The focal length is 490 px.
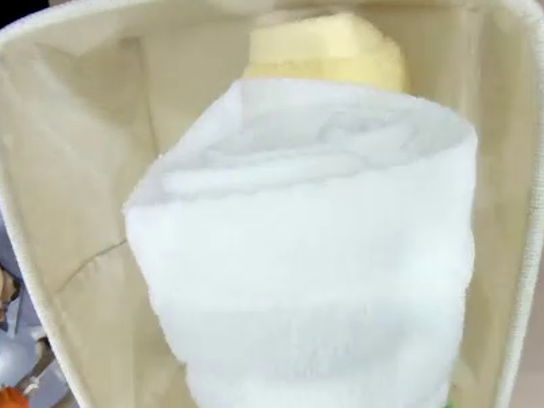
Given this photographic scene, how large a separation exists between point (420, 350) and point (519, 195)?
98 millimetres

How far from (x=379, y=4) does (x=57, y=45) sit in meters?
0.165

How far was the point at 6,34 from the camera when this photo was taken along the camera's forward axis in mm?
165

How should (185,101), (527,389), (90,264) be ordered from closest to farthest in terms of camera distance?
(90,264) → (185,101) → (527,389)

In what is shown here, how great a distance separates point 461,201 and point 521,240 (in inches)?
3.39

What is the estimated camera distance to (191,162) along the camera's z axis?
95mm

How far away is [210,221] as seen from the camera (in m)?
0.081

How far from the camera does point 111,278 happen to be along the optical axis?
27.2 centimetres

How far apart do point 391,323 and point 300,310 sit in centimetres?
1.8

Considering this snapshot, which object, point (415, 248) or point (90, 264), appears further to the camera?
point (90, 264)

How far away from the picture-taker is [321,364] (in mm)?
87

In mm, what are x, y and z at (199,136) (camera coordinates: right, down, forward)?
(-16, -15, 109)

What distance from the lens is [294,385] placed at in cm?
8.8

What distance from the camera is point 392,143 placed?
0.088 meters

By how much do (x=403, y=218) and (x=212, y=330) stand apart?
40 mm

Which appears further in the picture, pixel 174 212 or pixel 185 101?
pixel 185 101

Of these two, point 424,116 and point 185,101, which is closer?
point 424,116

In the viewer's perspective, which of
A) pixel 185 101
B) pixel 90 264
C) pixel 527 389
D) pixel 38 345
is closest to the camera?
pixel 90 264

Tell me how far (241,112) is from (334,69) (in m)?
0.107

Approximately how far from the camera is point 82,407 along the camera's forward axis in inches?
9.55

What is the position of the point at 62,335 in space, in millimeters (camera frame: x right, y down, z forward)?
(-108, 64, 227)

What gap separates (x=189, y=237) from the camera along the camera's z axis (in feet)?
0.272

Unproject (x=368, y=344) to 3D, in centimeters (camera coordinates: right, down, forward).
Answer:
(1.8, 2.6, 8.7)
